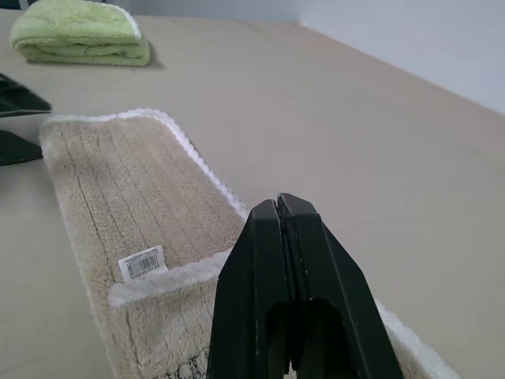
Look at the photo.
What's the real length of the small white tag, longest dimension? Approx. 2.4 cm
